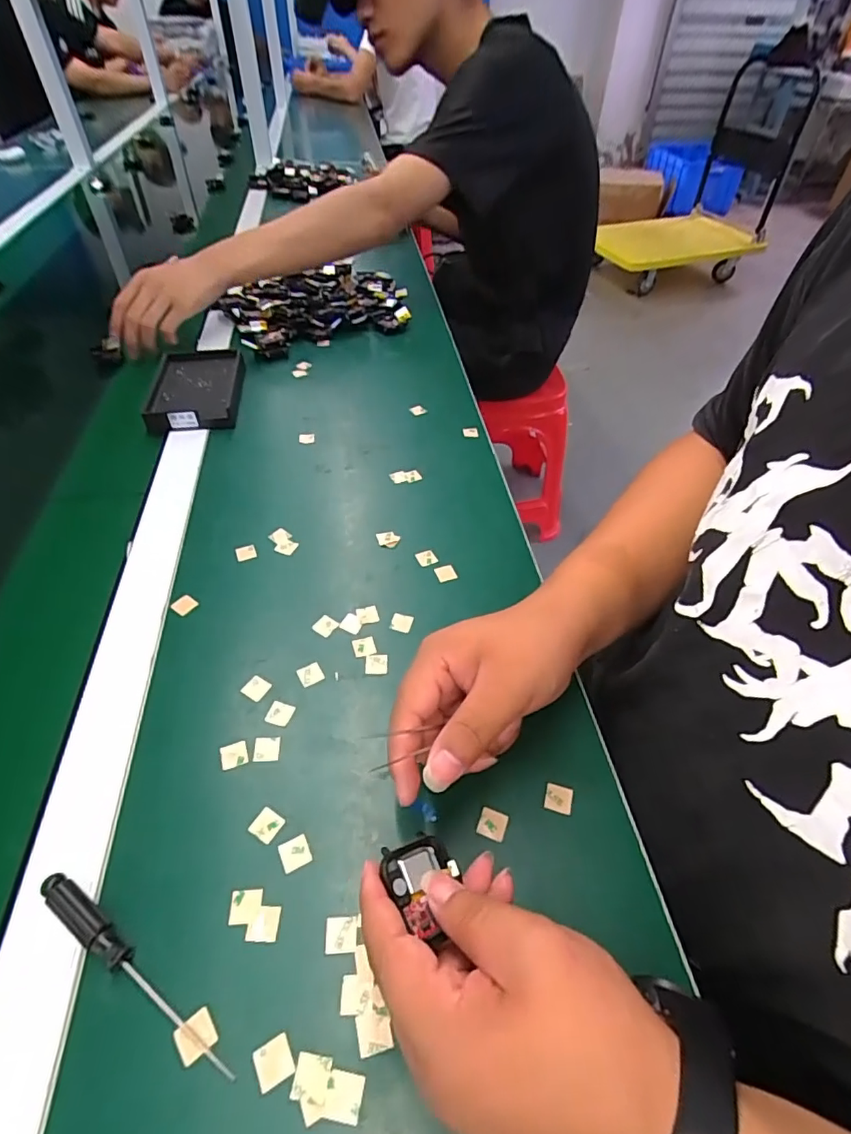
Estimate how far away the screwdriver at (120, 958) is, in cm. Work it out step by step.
Edges: (46, 878), (231, 1081)
Actual span across the line of sight: about 13.1 cm
Span in pixels = sqrt((231 - 46)^2 + (1081 - 878)^2) = 275 px
Focal length: about 530 px
Distance = focal length * actual span / span in pixels = 530 * 13.1 / 275 = 25.2 cm
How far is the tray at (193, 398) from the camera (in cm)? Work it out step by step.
Edges: (150, 394), (241, 393)
Actual span across the line of sight: about 10.3 cm
Span in pixels = sqrt((241 - 150)^2 + (394 - 393)^2) = 91 px
Distance = focal length * actual span / span in pixels = 530 * 10.3 / 91 = 60.0 cm
